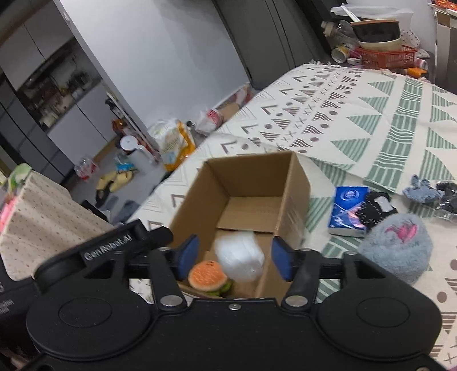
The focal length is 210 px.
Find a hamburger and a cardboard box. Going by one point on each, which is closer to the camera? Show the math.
Hamburger: pixel (207, 277), depth ≈ 26.6 cm
Cardboard box: pixel (260, 193), depth ≈ 36.0 cm
Comparison: 26.6 < 36.0
Closer: hamburger
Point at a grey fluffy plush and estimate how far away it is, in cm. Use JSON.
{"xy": [399, 244], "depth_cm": 16.6}
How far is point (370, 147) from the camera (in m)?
0.324
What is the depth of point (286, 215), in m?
0.223
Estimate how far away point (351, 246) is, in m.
0.242
